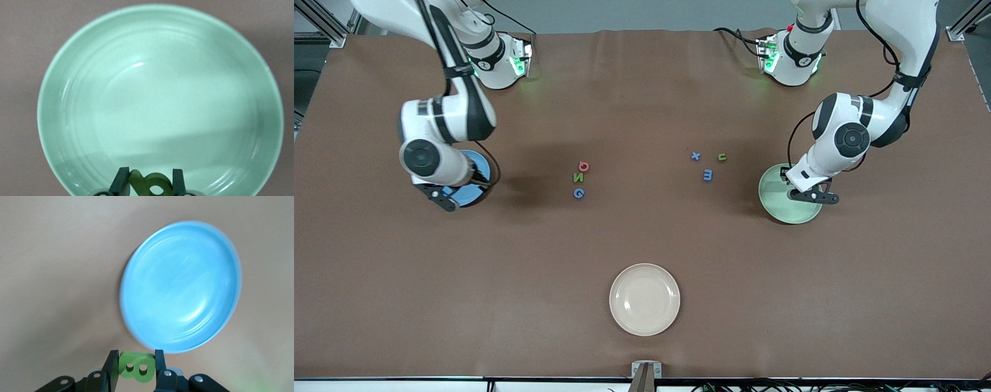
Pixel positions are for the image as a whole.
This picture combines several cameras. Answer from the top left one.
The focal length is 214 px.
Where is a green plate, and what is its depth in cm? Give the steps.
Position in the image: (95, 71)
Edge pixels: (38, 101), (282, 106)
Span in pixels = √((282 - 38)² + (106 - 101)²) = 244 px
Actual span ≈ 21.3 cm
Distance = focal length × actual span / span in pixels = 214 × 21.3 / 244 = 18.7 cm
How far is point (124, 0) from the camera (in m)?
0.17
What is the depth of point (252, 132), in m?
0.19
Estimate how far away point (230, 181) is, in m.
0.20
